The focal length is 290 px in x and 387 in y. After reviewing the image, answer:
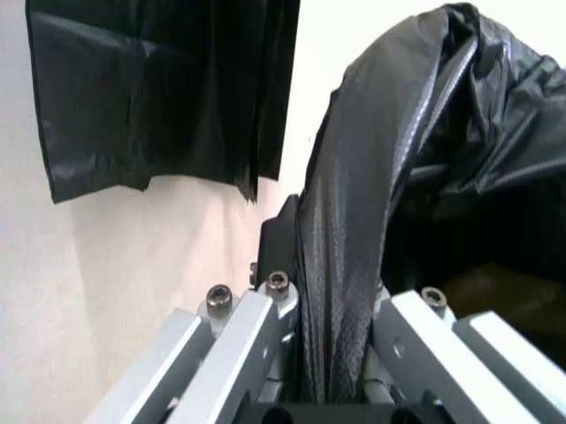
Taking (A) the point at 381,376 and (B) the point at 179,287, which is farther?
(B) the point at 179,287

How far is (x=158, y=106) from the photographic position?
32.0cm

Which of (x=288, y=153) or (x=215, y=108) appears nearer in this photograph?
(x=215, y=108)

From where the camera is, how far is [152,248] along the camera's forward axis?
40.2cm

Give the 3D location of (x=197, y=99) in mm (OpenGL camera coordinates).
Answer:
(-103, 109, -355)

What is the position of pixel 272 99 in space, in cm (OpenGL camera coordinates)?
(-1.0, 11.8, -38.5)

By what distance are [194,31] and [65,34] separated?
130mm

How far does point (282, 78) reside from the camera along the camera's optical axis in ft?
1.25

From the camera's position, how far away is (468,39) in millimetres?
114

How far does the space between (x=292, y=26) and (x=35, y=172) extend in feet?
1.06

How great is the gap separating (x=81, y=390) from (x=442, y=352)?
49.1 cm

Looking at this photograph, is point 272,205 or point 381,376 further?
point 272,205

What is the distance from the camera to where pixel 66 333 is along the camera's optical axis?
1.219 ft

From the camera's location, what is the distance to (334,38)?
0.46m

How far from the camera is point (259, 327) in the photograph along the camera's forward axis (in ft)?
0.24

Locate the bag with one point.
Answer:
(354, 266)

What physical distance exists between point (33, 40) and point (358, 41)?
43.8cm

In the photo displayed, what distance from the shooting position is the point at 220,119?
378 mm
